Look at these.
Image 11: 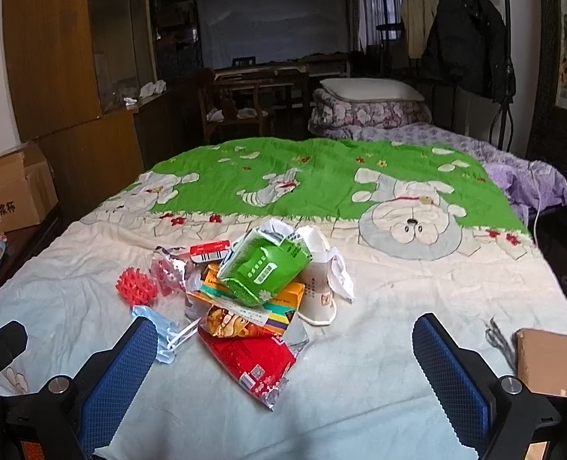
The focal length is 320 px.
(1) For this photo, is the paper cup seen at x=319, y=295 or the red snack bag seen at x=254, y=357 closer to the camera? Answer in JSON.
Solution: {"value": "red snack bag"}
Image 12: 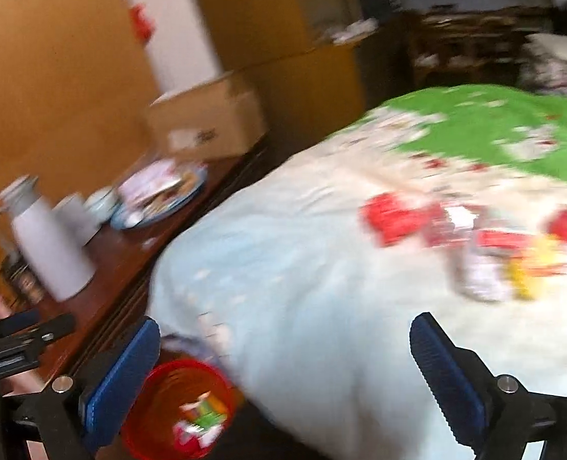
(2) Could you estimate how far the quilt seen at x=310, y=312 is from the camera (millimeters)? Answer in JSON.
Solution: {"value_mm": 295}
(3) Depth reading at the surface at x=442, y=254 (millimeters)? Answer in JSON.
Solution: {"value_mm": 294}
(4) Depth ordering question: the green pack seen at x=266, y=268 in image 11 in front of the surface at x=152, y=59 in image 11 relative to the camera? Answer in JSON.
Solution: {"value": true}
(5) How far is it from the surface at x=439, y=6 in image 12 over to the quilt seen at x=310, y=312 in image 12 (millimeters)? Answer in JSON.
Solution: {"value_mm": 3919}
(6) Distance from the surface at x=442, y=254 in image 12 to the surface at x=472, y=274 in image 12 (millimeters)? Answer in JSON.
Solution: {"value_mm": 64}
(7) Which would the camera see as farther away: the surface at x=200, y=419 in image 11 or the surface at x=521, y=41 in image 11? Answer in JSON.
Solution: {"value": "surface at x=521, y=41 in image 11"}
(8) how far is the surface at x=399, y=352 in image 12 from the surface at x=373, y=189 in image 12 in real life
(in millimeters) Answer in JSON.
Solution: {"value_mm": 252}
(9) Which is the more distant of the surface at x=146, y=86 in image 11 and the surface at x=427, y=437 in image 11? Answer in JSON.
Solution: {"value": "surface at x=146, y=86 in image 11"}
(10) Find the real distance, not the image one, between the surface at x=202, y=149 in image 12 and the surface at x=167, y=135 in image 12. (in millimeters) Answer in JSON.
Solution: {"value_mm": 167}
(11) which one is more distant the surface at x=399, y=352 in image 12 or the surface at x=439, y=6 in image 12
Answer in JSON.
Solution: {"value": "surface at x=439, y=6 in image 12"}
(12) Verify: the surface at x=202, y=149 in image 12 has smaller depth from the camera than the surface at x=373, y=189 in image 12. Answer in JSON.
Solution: {"value": false}
